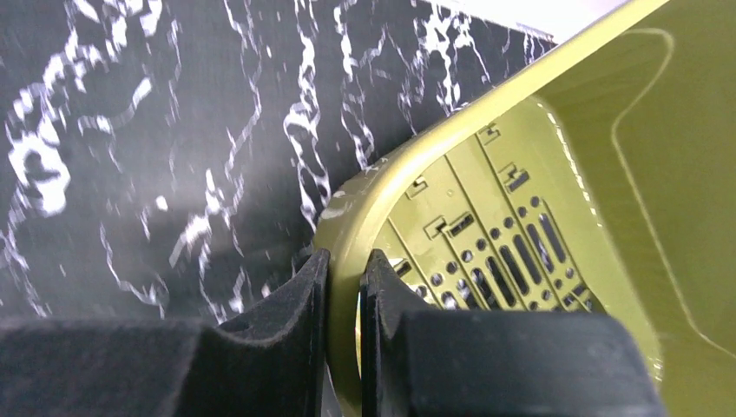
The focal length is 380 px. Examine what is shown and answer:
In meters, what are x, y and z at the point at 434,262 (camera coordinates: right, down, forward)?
(0.048, 0.037, 0.276)

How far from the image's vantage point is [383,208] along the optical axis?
12.3 cm

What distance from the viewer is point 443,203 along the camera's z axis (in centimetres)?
27.6

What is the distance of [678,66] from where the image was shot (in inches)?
9.39

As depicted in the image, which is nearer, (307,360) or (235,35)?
(307,360)

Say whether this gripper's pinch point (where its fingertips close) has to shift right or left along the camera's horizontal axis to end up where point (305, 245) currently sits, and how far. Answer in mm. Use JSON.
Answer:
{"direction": "left", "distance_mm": 38}

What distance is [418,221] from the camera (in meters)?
0.269

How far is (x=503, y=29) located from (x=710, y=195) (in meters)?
0.242

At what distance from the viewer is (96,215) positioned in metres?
0.223

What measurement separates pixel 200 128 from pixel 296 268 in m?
0.117

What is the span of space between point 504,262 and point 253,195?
19.7cm

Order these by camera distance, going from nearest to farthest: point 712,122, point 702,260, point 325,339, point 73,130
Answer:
point 325,339 → point 73,130 → point 712,122 → point 702,260

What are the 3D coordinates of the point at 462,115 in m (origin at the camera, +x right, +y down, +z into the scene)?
(0.034, -0.035, 0.135)

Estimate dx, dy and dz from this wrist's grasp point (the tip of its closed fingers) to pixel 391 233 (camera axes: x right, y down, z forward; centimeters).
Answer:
(2.4, -0.3, 11.2)

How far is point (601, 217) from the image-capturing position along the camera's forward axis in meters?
0.325

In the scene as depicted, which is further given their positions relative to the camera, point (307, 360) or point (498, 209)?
point (498, 209)

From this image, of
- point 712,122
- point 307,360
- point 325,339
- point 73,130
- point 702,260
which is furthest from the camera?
point 702,260

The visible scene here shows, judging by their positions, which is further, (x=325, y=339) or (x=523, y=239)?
(x=523, y=239)

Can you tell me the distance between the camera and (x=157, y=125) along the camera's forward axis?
0.240 meters

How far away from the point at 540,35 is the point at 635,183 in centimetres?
21.3

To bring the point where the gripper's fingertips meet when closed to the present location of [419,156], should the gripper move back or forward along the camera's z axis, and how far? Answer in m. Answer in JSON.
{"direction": "back", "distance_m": 0.021}

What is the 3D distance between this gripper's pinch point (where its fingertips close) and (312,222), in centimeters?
14.0

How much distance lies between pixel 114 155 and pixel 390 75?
21.6cm

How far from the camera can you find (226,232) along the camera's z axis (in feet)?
0.839

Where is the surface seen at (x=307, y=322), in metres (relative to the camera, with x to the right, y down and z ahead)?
(-0.013, 0.024, 0.083)

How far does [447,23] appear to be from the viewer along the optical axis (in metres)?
0.357

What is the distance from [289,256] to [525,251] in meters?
0.186
